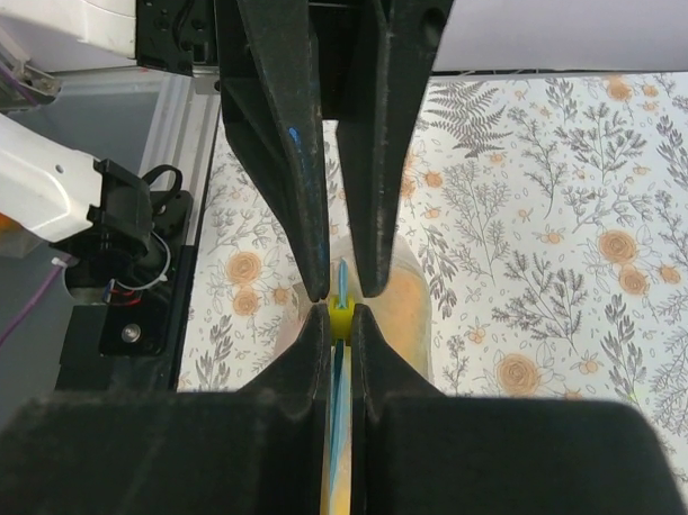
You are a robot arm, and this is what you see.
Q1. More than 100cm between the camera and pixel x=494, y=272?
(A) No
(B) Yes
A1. (A)

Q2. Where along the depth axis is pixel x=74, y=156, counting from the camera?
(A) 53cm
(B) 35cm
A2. (B)

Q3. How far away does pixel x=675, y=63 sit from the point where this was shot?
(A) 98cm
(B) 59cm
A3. (B)

